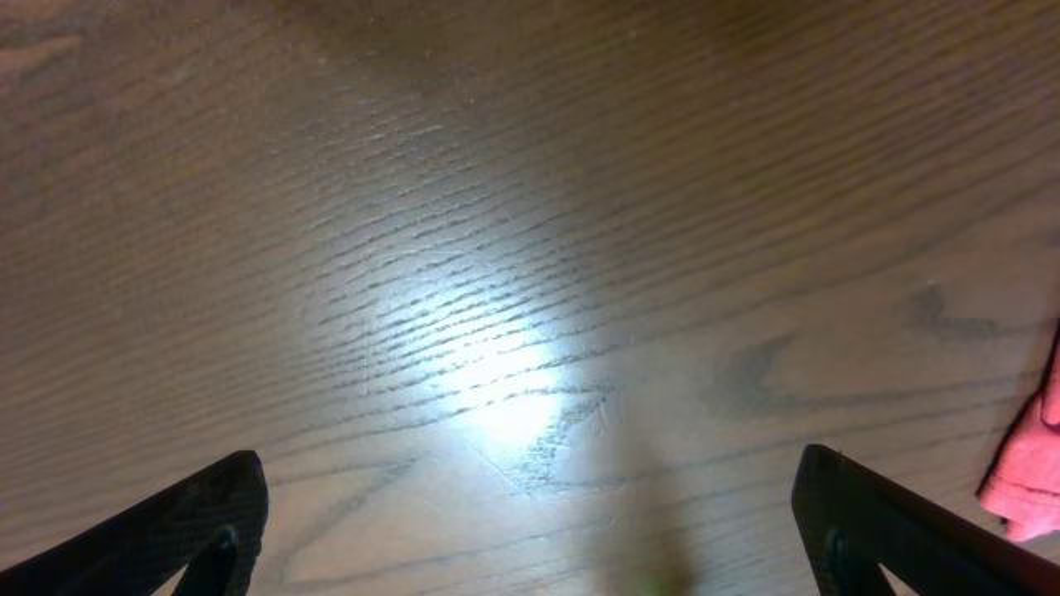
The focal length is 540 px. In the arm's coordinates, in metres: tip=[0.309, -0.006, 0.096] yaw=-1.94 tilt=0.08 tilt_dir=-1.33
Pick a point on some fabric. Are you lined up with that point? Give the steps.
Fabric: at (1021, 487)
Where the gripper would land: (507, 281)
Offset right in the picture ≈ 0.229 m
Offset up in the picture ≈ -0.102 m
Picture right, in the arm's axes = (cos(yaw), sin(yaw)) = (cos(-1.94), sin(-1.94)) = (-0.361, -0.933)
Picture up, in the arm's axes = (-sin(yaw), cos(yaw)) = (0.933, -0.361)
Move = offset right * picture right + offset up * picture up = 0.229 * (-0.361, -0.933) + (-0.102) * (0.933, -0.361) = (-0.178, -0.177) m
New position = tip + move = (0.309, -0.006) + (-0.178, -0.177) = (0.131, -0.183) m
Length of the move = sqrt((-0.178)^2 + (-0.177)^2) = 0.251 m
Lined up (within 0.02 m)? 0.251 >= 0.02, so no
